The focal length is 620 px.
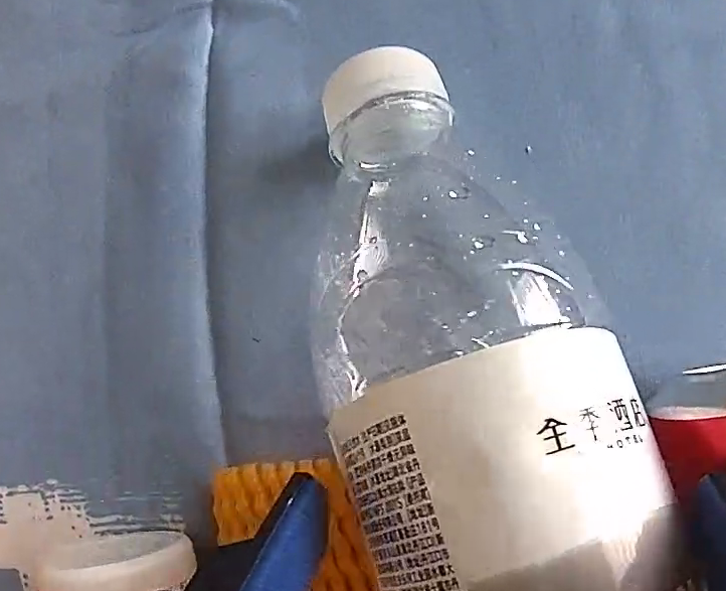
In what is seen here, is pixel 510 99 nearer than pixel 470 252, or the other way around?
pixel 470 252

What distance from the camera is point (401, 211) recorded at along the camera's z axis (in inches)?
4.76

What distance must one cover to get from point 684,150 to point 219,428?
0.515 feet

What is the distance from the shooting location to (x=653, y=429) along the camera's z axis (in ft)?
0.366

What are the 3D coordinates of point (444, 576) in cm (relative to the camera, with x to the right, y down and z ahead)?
(1.2, 4.6, 9.4)

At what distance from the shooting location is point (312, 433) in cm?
16.6

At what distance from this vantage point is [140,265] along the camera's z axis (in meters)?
0.179

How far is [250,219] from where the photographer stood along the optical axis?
0.176 meters

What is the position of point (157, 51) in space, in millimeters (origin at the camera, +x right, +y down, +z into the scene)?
(-72, -80, 188)

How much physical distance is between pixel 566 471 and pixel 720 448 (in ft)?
0.118

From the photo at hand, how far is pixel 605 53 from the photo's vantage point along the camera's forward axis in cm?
16.9

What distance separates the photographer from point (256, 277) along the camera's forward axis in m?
0.174

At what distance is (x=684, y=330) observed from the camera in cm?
15.5

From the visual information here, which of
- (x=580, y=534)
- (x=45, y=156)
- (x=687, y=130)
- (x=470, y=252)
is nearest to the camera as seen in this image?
(x=580, y=534)

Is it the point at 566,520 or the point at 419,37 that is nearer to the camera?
the point at 566,520

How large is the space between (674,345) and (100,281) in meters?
0.171

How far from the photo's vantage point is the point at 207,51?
0.186 m

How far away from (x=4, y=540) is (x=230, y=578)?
0.473 ft

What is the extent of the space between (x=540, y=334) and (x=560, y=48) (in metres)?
0.113

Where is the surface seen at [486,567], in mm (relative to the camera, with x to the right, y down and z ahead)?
(18, 43, 91)

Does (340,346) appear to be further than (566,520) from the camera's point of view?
Yes

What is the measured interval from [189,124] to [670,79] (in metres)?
0.149

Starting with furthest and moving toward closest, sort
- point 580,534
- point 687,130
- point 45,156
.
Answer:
point 45,156
point 687,130
point 580,534
